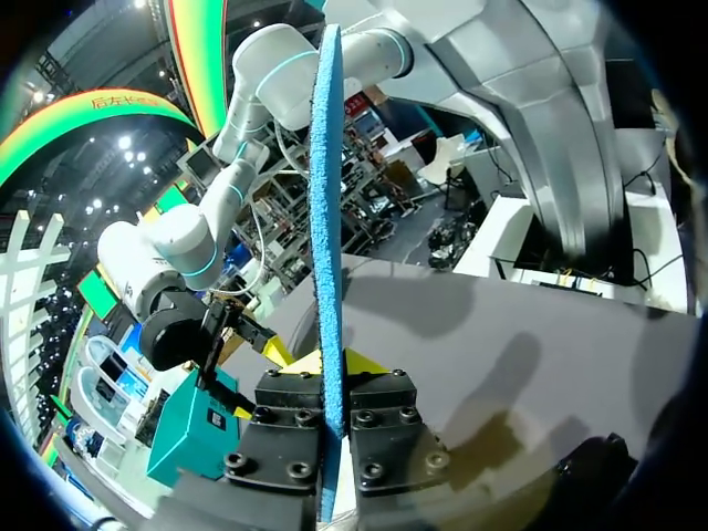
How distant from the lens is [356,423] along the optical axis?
0.064 meters

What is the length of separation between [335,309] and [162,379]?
558.1 centimetres

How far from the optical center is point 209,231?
1.165 feet

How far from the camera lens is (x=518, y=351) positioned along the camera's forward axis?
0.729 ft

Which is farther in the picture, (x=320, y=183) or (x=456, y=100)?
(x=456, y=100)

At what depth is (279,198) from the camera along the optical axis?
2231 millimetres

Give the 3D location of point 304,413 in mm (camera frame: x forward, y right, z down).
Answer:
(69, -14, 52)

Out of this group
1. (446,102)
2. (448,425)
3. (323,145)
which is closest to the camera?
(323,145)

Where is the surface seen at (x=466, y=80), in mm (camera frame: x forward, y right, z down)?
(284, 220, -337)

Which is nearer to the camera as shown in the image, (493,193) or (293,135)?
(493,193)

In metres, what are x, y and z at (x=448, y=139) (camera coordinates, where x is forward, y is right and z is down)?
(1.848, 0.978, -1.187)

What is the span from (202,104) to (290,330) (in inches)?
234.94

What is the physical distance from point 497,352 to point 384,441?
10.74 inches

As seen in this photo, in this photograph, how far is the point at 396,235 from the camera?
2549 mm

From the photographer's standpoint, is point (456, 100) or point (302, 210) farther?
point (302, 210)

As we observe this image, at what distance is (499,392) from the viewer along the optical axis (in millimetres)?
202

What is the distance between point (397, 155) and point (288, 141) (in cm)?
290.6

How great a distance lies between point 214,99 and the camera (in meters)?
3.830

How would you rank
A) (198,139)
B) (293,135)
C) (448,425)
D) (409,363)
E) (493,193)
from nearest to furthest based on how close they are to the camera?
(448,425) → (409,363) → (493,193) → (293,135) → (198,139)

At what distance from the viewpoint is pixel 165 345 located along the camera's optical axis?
0.167m

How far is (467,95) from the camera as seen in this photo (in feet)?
1.076

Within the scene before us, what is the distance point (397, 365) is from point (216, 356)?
0.271 meters

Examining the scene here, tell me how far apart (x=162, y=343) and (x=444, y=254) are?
1.679 m
